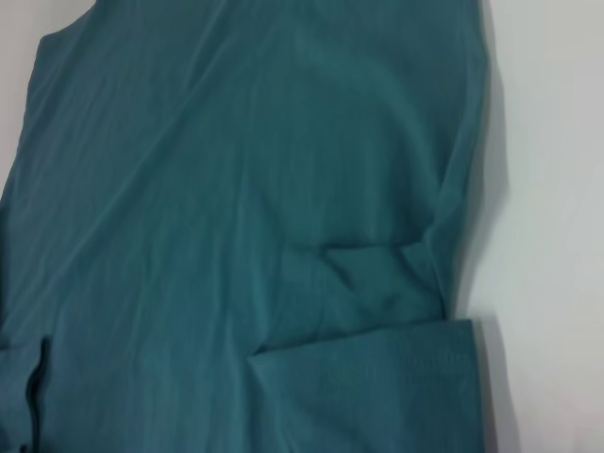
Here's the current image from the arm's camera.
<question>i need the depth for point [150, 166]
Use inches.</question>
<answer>17.1 in</answer>
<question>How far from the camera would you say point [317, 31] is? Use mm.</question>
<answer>367 mm</answer>
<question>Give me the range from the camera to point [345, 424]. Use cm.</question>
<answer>24.5 cm</answer>
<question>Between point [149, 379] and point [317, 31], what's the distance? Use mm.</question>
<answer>239 mm</answer>
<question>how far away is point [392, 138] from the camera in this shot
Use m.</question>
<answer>0.289 m</answer>
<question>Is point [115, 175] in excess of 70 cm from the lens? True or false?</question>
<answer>false</answer>
